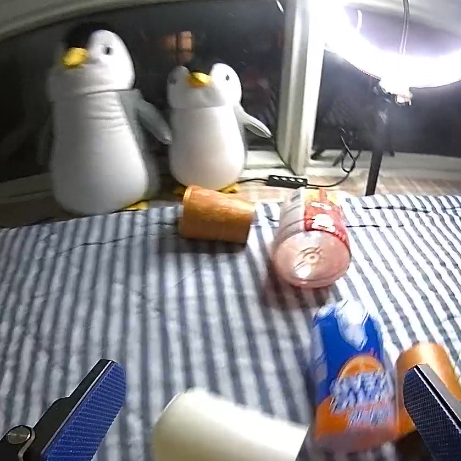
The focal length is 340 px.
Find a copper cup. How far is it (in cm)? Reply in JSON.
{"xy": [212, 214], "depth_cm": 39.5}
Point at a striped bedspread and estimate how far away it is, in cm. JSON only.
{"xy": [17, 309], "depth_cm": 33.2}
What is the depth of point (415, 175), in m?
0.610
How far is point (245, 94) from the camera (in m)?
0.536
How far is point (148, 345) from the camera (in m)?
0.321
